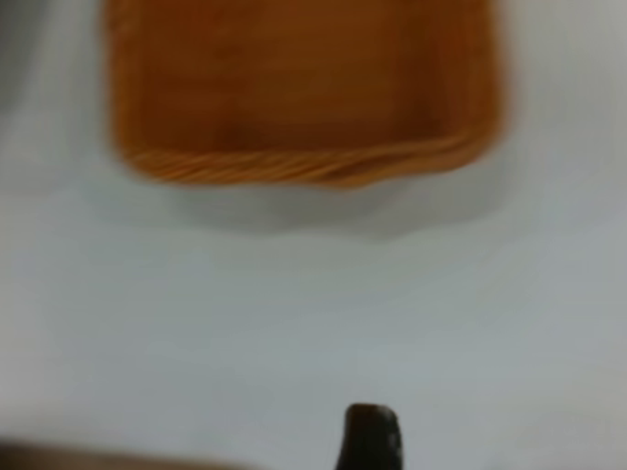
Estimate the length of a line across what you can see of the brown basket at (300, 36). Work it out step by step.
True span ~ 20.0 cm
Edge pixels: (107, 42), (497, 42)
Span in the image = 497 - 107 = 390 px
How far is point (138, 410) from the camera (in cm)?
47.2
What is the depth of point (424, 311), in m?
0.450
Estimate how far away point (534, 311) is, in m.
0.437
